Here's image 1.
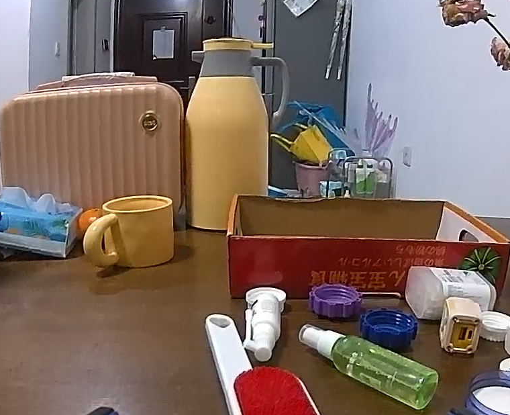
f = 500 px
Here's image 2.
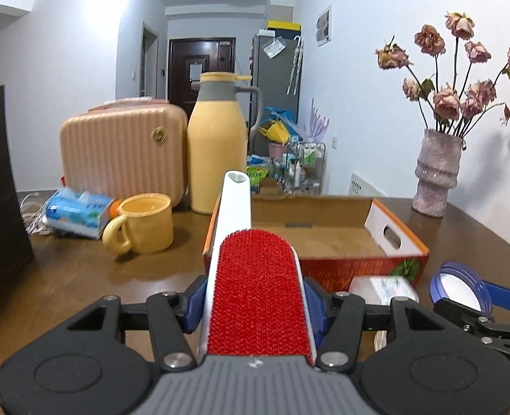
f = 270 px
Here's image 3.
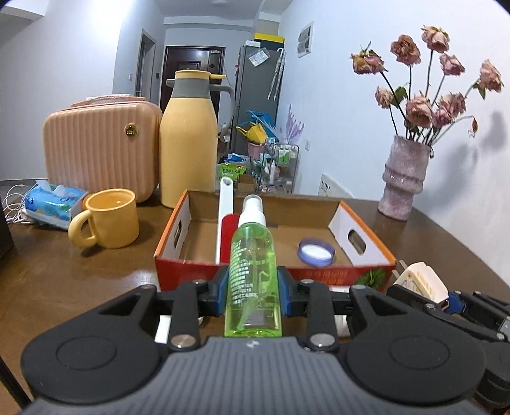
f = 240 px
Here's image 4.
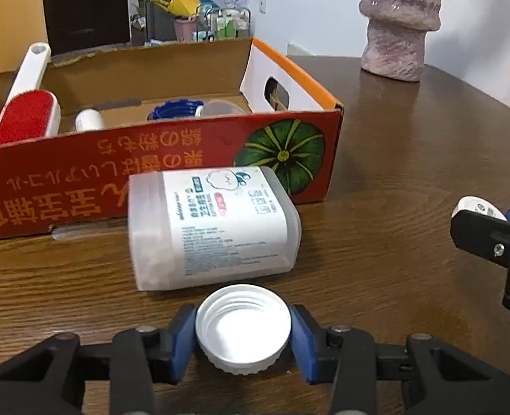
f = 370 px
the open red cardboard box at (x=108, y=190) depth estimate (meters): 0.210
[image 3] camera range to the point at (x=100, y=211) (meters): 0.329
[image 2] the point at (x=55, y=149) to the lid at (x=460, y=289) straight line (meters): 3.409
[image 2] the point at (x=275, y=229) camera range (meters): 0.547
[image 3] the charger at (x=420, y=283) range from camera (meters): 0.147
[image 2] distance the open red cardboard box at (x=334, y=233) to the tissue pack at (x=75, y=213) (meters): 0.526
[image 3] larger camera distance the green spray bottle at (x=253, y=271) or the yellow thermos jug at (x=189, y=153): yellow thermos jug
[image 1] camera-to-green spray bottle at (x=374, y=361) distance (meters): 0.363
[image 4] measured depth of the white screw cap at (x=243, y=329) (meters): 0.147
